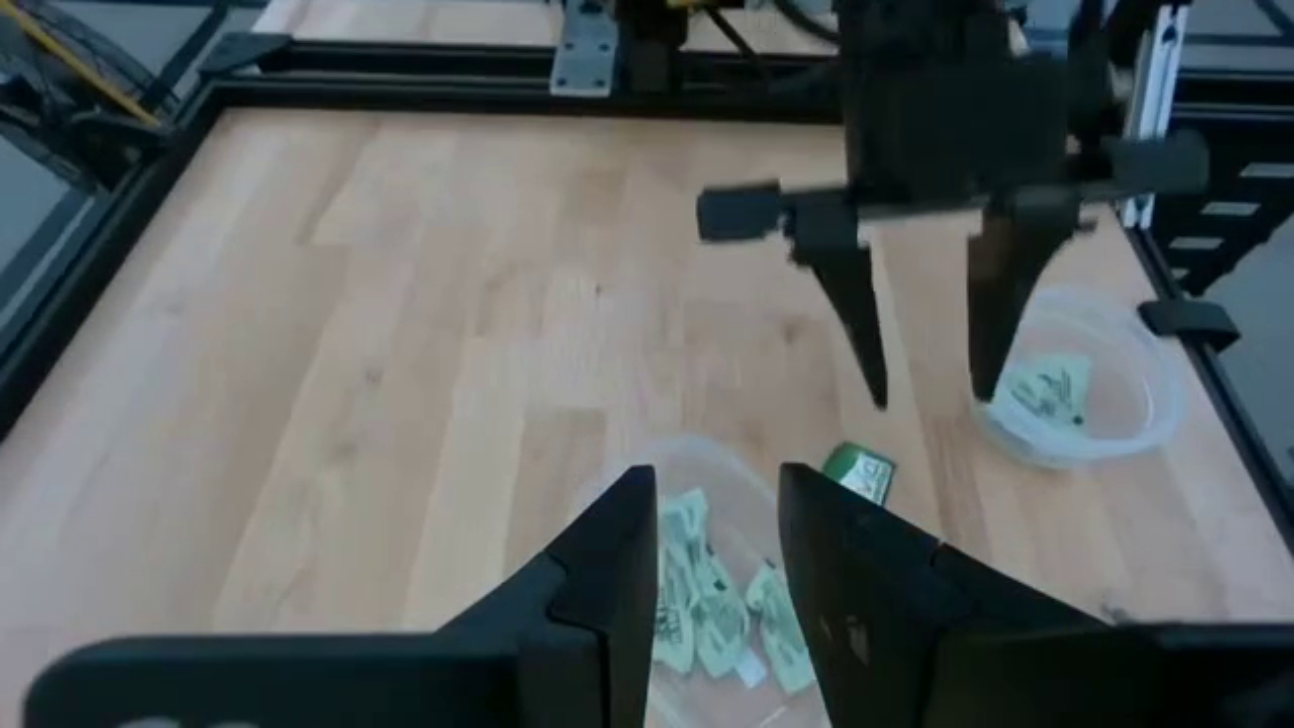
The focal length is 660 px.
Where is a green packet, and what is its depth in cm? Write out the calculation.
Pixel: (860, 468)
Edge pixels: (831, 455), (889, 484)
Apparent size = sqrt((889 - 831)^2 + (484 - 455)^2) = 65 px
Actual size ≈ 3.5 cm
Depth = focal length * actual size / apparent size = 660 * 3.5 / 65 = 35.5 cm
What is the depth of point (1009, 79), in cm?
21.2
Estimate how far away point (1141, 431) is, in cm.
36.5
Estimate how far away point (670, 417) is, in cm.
39.0
